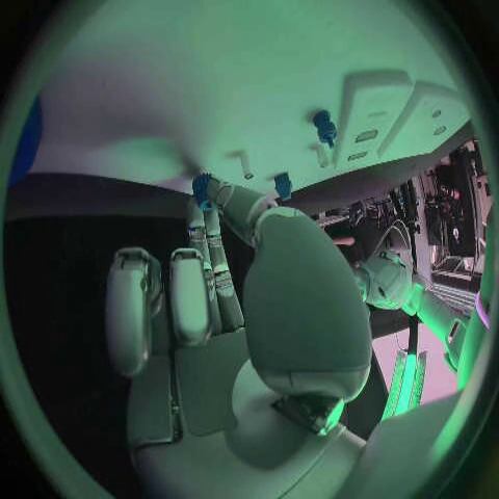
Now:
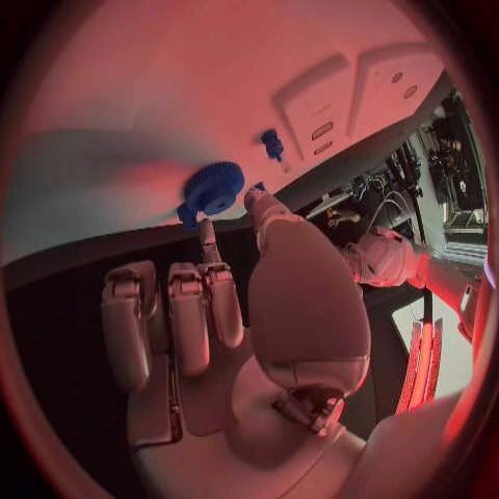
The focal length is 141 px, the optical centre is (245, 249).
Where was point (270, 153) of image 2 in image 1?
[322, 136]
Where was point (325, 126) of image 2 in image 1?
[371, 132]
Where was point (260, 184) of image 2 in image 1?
[284, 175]
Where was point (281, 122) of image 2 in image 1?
[340, 109]
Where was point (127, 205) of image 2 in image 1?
[138, 135]
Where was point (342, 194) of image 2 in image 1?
[338, 216]
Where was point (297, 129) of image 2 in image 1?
[350, 124]
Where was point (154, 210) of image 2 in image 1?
[168, 159]
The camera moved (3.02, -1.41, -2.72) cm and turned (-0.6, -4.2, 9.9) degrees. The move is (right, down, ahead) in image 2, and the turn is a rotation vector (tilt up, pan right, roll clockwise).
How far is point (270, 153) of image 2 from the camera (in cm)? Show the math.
Same point in image 1: (322, 136)
Lens distortion: too large to triangulate
Estimated depth ≈ 10.4 cm
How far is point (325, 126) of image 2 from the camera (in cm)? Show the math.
Same point in image 1: (371, 132)
Lens distortion: too large to triangulate
Estimated depth ≈ 10.0 cm
